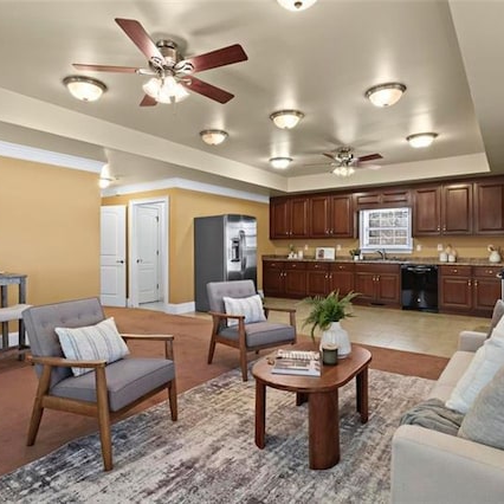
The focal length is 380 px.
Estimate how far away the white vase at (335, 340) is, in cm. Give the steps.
Edge pixels: (338, 321), (338, 357)
Actual size ≈ 25.0 cm
Size in the image = 357 − 321 = 36 px
Distance = focal length × actual size / size in the image = 380 × 25.0 / 36 = 263.9 cm
